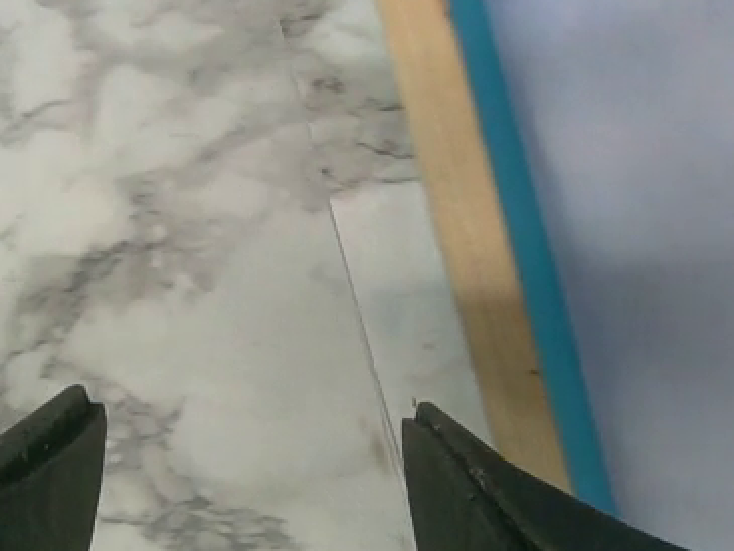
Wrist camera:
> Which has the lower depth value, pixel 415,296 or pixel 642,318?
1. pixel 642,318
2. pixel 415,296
1
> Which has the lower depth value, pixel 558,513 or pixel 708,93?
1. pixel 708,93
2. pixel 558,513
2
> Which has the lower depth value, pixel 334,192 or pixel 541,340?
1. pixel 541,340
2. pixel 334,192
1
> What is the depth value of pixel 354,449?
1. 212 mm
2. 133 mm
1
